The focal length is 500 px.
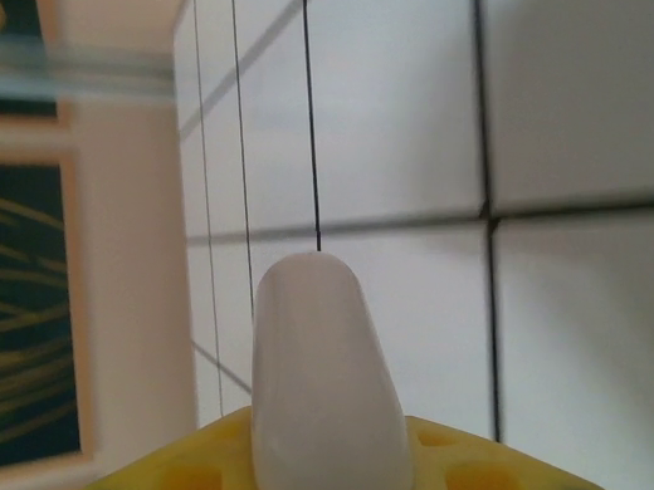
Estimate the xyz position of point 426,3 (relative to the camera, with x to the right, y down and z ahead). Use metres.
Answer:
(0.028, -0.069, 0.142)

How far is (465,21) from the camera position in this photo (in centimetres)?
12.9

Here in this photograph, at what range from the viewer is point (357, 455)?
63mm

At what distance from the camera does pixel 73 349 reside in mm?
517

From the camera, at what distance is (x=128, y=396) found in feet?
1.758

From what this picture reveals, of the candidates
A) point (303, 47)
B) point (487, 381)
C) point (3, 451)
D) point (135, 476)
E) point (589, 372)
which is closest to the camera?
point (135, 476)

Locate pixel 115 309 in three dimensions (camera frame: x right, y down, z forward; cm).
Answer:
(-22.9, 7.0, 53.4)

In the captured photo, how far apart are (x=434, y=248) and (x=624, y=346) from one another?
6.0 cm

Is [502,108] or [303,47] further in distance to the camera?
[303,47]

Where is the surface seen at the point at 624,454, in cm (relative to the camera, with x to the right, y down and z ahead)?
(5.9, 4.1, 9.6)

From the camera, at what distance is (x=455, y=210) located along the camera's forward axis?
5.35 inches

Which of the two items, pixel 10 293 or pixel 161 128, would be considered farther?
pixel 161 128

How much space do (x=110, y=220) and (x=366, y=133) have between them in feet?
1.435

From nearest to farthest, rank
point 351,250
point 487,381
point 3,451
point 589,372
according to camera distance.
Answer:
point 589,372 < point 487,381 < point 351,250 < point 3,451

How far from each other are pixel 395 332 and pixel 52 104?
0.498 meters

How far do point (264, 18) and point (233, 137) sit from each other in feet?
0.279

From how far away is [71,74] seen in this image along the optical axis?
0.507 meters

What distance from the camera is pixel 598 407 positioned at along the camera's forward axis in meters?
0.100

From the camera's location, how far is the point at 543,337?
0.112 metres

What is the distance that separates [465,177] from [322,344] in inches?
2.95

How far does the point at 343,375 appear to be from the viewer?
72mm

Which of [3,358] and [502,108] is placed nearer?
[502,108]

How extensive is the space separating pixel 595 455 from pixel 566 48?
0.085 meters
